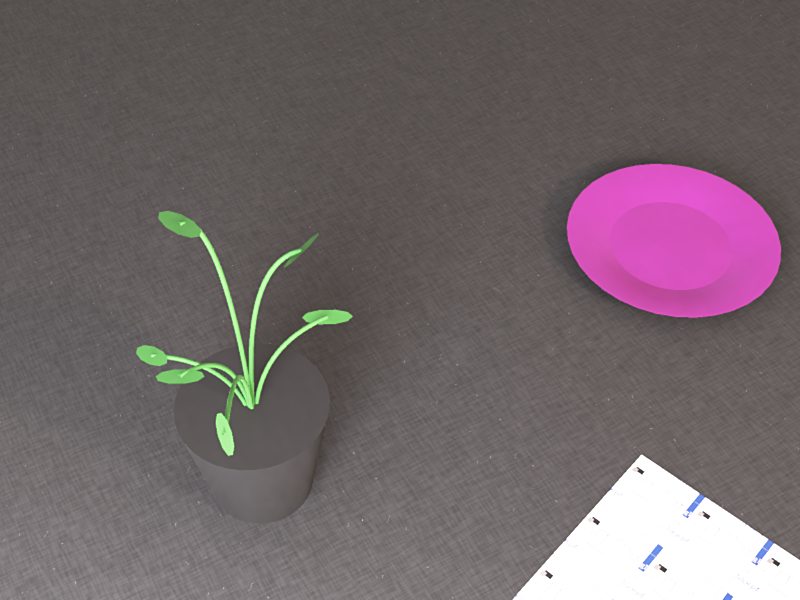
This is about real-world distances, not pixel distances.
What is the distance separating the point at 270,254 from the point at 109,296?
19.3 cm

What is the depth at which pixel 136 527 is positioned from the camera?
46.67 inches

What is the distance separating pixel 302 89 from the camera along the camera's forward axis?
1.63 m

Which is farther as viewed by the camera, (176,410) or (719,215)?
(719,215)

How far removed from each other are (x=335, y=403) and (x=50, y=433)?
11.84 inches

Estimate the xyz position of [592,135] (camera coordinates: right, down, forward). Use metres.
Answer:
(0.253, -0.216, 1.572)

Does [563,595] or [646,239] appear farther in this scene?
[646,239]

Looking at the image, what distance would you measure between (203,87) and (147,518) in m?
0.67

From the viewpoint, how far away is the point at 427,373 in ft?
4.31

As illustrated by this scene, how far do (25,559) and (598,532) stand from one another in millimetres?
561

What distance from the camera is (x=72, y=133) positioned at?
5.135ft

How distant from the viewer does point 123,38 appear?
1698mm

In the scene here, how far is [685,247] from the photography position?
1435 mm

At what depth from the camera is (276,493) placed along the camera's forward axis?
1133mm

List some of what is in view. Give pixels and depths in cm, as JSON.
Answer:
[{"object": "plate", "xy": [674, 240], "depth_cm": 144.3}]

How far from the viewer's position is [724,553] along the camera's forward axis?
117.2 centimetres

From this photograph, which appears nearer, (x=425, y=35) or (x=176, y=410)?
(x=176, y=410)

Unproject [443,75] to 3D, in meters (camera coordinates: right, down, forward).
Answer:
(0.060, -0.310, 1.650)
